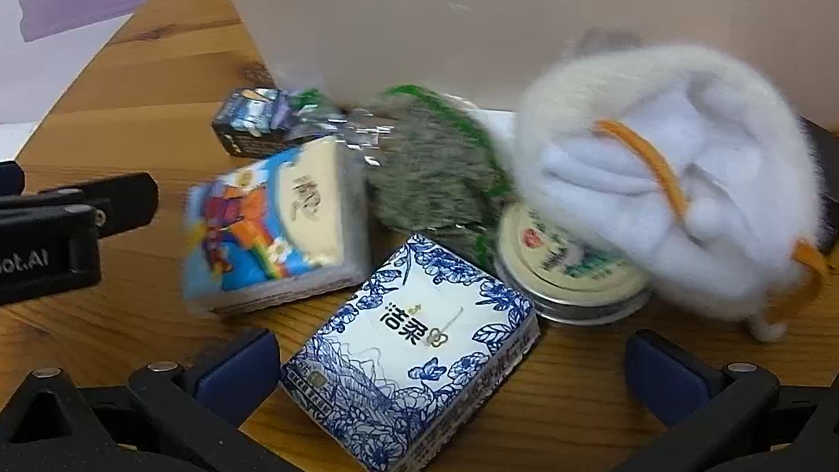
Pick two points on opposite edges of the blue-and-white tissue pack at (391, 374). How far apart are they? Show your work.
Actual span: about 5.8 cm
Opposite edges: (333, 438), (486, 273)
Span in the image = sqrt((486 - 333)^2 + (438 - 273)^2) = 225 px
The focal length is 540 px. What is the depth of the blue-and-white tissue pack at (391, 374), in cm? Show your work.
Depth = focal length * actual span / span in the image = 540 * 5.8 / 225 = 13.9 cm
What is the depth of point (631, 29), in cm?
16.4
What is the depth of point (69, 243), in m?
0.101
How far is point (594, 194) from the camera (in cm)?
14.6
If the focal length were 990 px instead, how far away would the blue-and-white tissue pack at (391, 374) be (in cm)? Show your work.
Depth = focal length * actual span / span in the image = 990 * 5.8 / 225 = 25.5 cm
